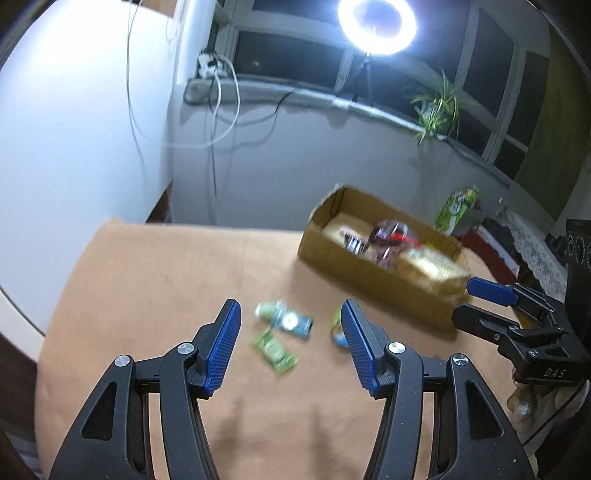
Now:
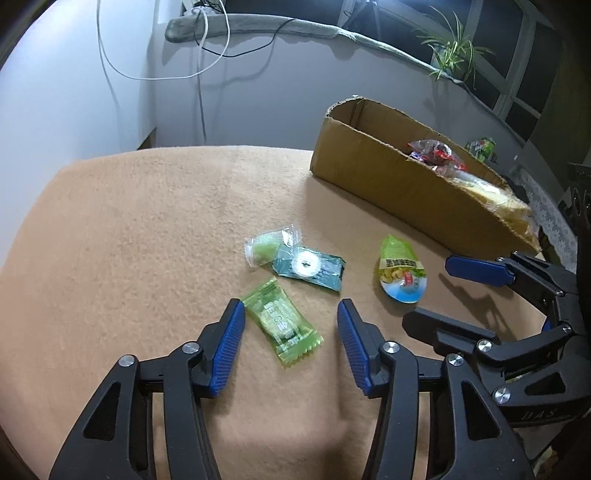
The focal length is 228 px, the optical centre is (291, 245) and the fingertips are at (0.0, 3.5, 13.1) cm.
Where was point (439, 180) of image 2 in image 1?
[379, 270]
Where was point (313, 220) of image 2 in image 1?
[297, 293]
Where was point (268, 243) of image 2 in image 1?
[268, 309]
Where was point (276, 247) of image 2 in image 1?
[272, 311]
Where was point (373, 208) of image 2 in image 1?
[342, 284]
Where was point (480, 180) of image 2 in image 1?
[433, 252]
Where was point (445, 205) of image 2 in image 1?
[389, 283]
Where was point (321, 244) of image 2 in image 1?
[300, 309]
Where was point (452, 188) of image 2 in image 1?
[388, 274]
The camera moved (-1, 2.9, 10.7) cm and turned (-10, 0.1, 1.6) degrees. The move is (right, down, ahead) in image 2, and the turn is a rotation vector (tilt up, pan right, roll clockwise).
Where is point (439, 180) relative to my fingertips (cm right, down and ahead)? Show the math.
Same point in image 1: (379, 270)
Lens distortion: too large to triangulate
Depth by eye ~ 14.0 cm
Right of the camera ~ 11.1 cm
Down from the camera ~ -4.9 cm
Offset = (right, down, depth) - fingertips = (11.1, -4.9, 14.0) - (0.0, 3.5, 13.1) = (11.1, -8.4, 0.9) cm
Between the fingers? no
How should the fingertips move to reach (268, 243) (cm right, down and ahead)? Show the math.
Same point in image 1: (268, 309)
Lens distortion: too large to triangulate
Depth by eye ~ 13.7 cm
Right of the camera = (x - centre x) * depth / focal length = (268 - 291) * 13.7 / 228 = -1.4 cm
Down from the camera = (y - centre y) * depth / focal length = (243 - 245) * 13.7 / 228 = -0.1 cm
Offset = (right, down, depth) - fingertips = (-1.4, -0.1, 13.7) - (0.0, 3.5, 13.1) = (-1.4, -3.6, 0.6) cm
Between the fingers? no
